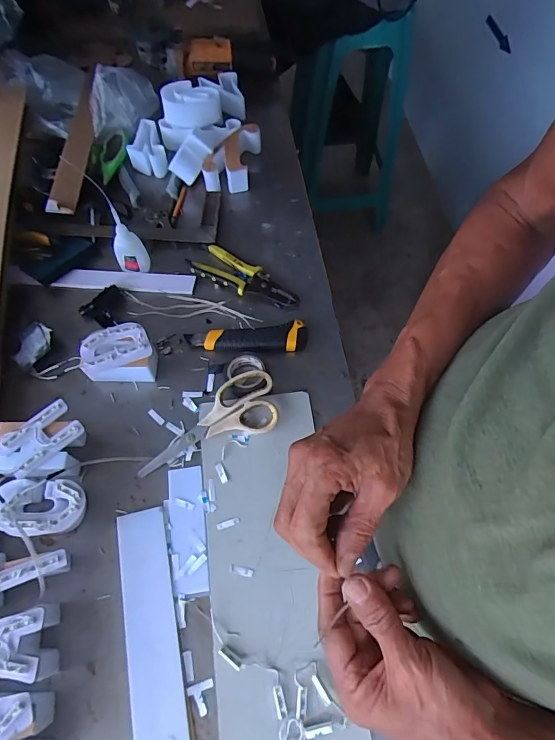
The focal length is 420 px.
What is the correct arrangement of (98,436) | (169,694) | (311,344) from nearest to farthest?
(169,694)
(98,436)
(311,344)

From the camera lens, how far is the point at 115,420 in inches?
20.77

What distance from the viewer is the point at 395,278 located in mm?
1639

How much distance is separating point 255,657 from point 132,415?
29.9cm

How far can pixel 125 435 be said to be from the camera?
0.521 metres

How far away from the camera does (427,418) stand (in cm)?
30.6

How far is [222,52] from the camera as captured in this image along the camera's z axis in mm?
781

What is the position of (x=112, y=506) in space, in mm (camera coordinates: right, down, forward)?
(-189, 157, 483)

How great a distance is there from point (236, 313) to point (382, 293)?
1.146 metres

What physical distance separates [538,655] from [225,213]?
647 mm

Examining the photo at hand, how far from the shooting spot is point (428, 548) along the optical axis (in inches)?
10.91

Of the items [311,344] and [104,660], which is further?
[311,344]

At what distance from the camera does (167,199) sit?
67.8 centimetres

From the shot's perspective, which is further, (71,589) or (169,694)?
(71,589)

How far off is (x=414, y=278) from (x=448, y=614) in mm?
1377

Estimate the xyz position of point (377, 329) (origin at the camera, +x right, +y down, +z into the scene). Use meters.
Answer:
(0.343, -0.138, 1.452)

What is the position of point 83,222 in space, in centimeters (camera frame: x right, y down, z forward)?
(-30.5, -23.1, 66.4)

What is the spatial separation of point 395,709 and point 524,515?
14.6 centimetres

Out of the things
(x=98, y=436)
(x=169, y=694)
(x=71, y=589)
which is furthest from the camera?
(x=98, y=436)

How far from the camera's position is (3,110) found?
0.690 metres

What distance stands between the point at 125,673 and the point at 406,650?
0.300 meters

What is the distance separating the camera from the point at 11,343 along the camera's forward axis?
0.562m

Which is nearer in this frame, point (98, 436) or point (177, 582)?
point (177, 582)
